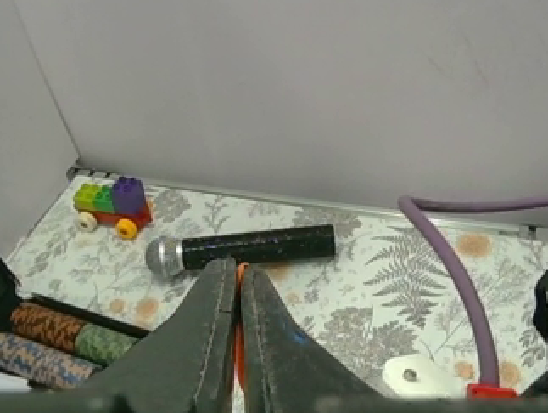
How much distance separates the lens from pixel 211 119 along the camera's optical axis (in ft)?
2.935

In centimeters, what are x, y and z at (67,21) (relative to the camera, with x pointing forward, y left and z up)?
(85.6, 27.1, 24.2)

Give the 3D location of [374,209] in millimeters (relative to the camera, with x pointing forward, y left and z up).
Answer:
(875, -130, -4)

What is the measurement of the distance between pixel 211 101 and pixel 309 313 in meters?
0.309

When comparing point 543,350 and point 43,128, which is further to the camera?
point 43,128

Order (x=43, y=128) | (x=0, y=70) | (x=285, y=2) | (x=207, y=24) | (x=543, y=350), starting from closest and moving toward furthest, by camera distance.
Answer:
(x=543, y=350)
(x=285, y=2)
(x=207, y=24)
(x=0, y=70)
(x=43, y=128)

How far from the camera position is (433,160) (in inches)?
32.50

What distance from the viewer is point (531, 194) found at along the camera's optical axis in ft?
2.685

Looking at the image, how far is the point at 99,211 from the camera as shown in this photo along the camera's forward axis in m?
0.889

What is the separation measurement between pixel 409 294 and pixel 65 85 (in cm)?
55.7

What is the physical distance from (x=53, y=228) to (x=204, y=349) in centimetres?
87.9

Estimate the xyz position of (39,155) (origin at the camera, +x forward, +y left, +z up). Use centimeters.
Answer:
(95.1, 34.0, 7.4)

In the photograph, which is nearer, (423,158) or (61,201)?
(423,158)

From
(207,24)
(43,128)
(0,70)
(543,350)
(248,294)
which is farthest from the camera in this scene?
(43,128)

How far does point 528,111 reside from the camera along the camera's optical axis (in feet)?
2.429

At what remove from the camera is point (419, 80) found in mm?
756

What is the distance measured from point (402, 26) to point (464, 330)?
0.331m

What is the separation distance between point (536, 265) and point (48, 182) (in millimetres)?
675

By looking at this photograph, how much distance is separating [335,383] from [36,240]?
0.891m

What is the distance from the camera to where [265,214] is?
887mm

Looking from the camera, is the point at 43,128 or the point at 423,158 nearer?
the point at 423,158

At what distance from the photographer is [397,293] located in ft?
2.506

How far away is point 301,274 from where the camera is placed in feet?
2.639
